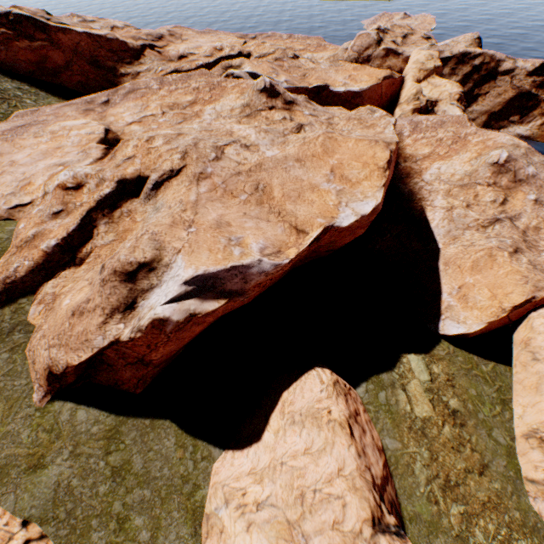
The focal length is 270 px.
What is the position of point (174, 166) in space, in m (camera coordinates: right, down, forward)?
(-7.32, -7.96, 20.47)

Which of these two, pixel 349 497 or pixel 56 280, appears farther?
pixel 56 280

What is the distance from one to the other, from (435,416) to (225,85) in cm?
4172

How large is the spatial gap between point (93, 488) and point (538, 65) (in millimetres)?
74812

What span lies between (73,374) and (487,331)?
2933 cm

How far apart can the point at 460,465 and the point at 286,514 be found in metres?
11.7

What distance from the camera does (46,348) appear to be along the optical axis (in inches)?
559

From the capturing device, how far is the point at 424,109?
4138 cm

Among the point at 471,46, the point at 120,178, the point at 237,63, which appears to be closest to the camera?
the point at 120,178

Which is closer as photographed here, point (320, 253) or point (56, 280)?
point (56, 280)

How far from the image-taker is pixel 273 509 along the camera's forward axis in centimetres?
1168

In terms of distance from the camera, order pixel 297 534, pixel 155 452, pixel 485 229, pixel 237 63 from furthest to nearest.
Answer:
1. pixel 237 63
2. pixel 485 229
3. pixel 155 452
4. pixel 297 534

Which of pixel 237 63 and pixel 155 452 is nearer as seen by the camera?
pixel 155 452

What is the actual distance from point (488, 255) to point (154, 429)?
1103 inches

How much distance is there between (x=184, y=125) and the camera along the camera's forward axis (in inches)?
1176

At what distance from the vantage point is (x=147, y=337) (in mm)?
12688

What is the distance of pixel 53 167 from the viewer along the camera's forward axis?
22203mm

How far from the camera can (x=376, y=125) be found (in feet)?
96.7

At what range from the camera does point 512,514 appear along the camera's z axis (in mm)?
14977

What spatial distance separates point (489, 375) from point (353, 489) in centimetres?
1590

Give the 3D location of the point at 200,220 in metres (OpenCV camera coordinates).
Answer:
(-4.31, -3.09, 16.33)

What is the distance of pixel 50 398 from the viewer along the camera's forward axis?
13984 millimetres

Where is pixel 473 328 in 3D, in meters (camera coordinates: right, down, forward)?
(15.76, 4.43, 21.33)
